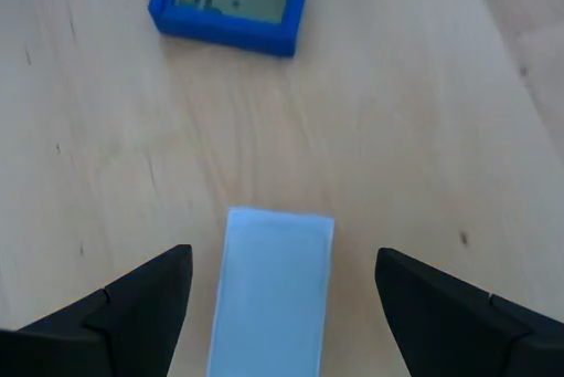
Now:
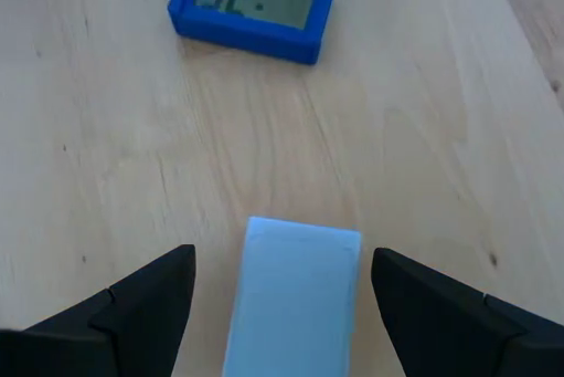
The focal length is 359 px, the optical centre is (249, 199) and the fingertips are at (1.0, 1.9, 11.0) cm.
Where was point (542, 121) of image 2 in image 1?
[510, 106]
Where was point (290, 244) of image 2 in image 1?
[267, 233]
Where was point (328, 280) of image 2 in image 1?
[303, 268]
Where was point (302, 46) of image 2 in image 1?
[279, 41]
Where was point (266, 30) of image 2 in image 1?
[244, 26]
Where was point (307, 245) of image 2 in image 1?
[283, 234]
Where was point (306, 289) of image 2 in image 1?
[283, 274]
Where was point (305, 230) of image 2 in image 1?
[282, 219]
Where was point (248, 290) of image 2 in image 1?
[231, 280]
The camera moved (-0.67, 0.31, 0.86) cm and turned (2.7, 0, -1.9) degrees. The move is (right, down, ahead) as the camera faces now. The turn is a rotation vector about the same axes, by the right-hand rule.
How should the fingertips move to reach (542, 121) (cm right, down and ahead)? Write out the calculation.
In image 1: (510, 106)
Lens distortion: small
Corrected for the turn = (510, 106) rotated by (-2.7, 0, 1.9) degrees = (510, 132)
Disparity in x = 510 − 542 = -32 px
Pixels from centre = 510 − 249 = 261 px
Depth = (focal length × move right − pixels from centre × move ahead) / disparity = (359 × (-0.67) − 261 × 0.86) / (-32) = (-240.53 − 224.46) / (-32) = -464.99 / (-32) = 14.5 cm
Right of the camera ≈ 12.0 cm
Down from the camera ≈ -3.2 cm
From the fingertips = (right, down, depth) − fingertips = (12.0, -3.2, 14.5) − (1.0, 1.9, 11.0) = (11.0, -5.1, 3.5) cm
If I closed now, would that point be between the fingertips? no
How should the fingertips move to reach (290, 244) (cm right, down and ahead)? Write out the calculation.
In image 1: (267, 233)
Lens distortion: small
Corrected for the turn = (267, 233) rotated by (-2.7, 0, 1.9) degrees = (266, 251)
Disparity in x = 266 − 290 = -24 px
Pixels from centre = 266 − 249 = 17 px
Depth = (focal length × move right − pixels from centre × move ahead) / disparity = (359 × (-0.67) − 17 × 0.86) / (-24) = (-240.53 − 14.62) / (-24) = -255.15 / (-24) = 10.6 cm
Right of the camera = (x − centre x) × depth / focal length = (290 − 249) × 10.6 / 359 = 1.2 cm
Down from the camera = (y − centre y) × depth / focal length = (244 − 199) × 10.6 / 359 = 1.3 cm
From the fingertips = (right, down, depth) − fingertips = (1.2, 1.3, 10.6) − (1.0, 1.9, 11.0) = (0.2, -0.6, -0.4) cm
If I closed now, would that point be between the fingertips? yes
